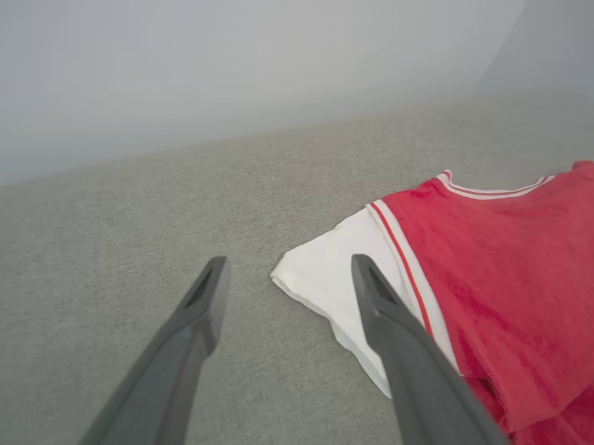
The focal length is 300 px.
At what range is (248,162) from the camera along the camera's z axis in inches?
13.71

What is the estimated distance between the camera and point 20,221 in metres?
0.280

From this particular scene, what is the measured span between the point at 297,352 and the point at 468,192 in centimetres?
25.5

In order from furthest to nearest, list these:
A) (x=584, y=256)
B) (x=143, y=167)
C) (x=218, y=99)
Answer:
(x=218, y=99) → (x=143, y=167) → (x=584, y=256)

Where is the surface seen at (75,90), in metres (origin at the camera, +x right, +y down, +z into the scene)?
(-0.270, -0.162, 0.356)

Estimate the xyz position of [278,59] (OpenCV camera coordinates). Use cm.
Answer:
(-2.8, -24.2, 44.1)

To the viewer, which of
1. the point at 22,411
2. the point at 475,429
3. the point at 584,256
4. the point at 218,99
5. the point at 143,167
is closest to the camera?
the point at 475,429

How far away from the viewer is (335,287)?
25.2 centimetres

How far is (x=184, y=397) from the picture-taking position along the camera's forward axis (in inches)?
2.57

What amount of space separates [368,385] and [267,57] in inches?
16.70

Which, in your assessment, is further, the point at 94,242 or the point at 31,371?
the point at 94,242

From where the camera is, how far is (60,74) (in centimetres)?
33.6

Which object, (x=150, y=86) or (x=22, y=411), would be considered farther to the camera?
(x=150, y=86)

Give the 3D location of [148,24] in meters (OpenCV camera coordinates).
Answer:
(-0.172, -0.229, 0.335)

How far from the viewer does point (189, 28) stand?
0.358 metres

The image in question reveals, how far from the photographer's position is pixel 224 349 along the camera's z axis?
0.223 m

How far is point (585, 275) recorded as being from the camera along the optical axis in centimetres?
24.3

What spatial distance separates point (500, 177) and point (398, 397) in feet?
1.233

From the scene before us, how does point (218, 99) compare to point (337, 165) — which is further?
point (218, 99)

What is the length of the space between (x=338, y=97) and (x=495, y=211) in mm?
344

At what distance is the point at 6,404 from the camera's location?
0.194 meters

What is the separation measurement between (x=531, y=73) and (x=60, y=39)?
0.983 metres

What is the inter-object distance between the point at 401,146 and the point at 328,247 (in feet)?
0.626
